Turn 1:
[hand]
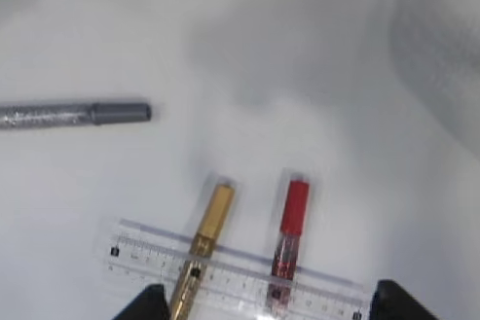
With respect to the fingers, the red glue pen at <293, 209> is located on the right.
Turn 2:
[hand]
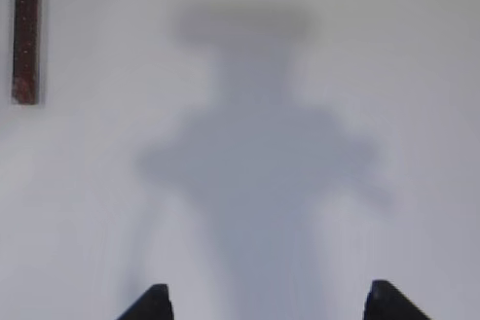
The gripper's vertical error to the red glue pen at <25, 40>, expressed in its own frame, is 3 centimeters up.
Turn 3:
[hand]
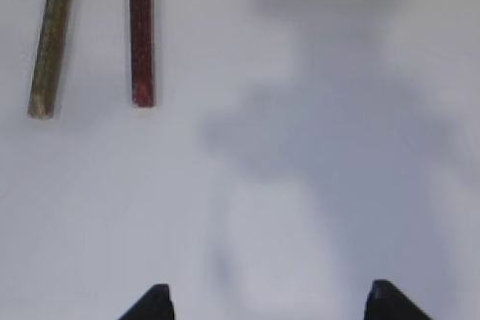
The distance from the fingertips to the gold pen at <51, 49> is 28 centimeters.
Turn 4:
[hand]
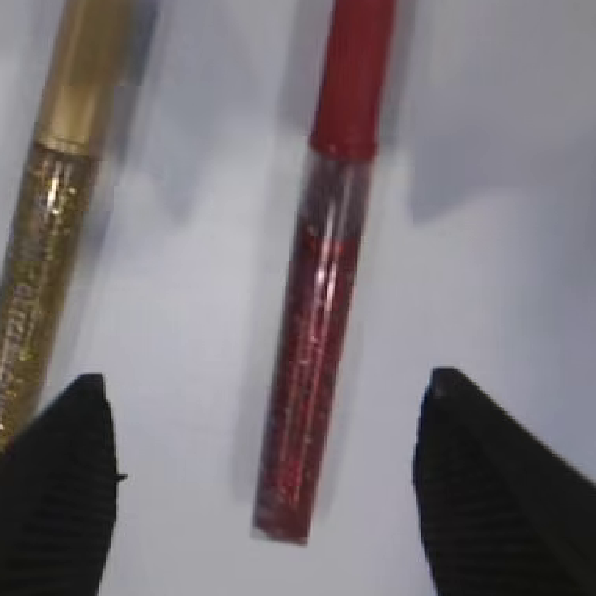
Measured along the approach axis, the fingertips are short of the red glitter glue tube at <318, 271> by 4 centimeters.
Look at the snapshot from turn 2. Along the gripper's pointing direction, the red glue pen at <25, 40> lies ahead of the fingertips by 24 centimeters.
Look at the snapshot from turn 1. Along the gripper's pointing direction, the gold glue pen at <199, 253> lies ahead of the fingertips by 15 centimeters.
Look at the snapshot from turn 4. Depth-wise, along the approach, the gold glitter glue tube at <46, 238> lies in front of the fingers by 5 centimeters.
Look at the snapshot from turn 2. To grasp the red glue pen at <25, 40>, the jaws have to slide left.
